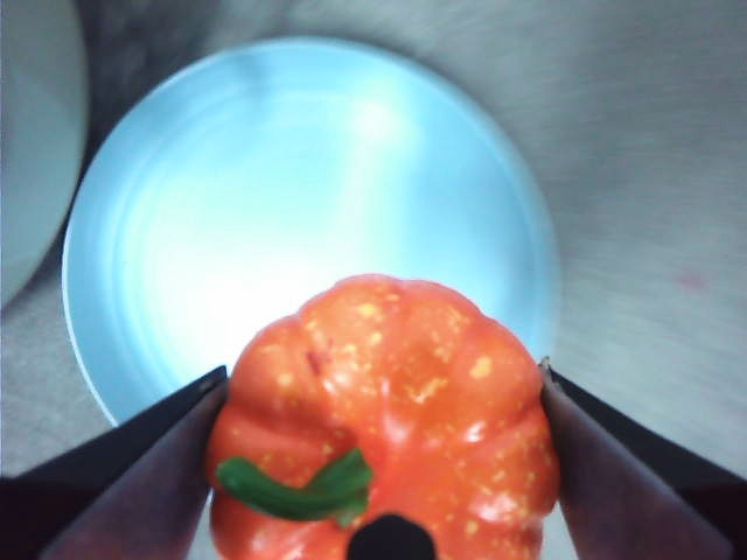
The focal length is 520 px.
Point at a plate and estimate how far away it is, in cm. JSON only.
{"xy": [292, 166], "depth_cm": 23.5}
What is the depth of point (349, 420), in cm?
9.7
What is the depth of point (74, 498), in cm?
7.2
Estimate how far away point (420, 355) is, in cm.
10.2
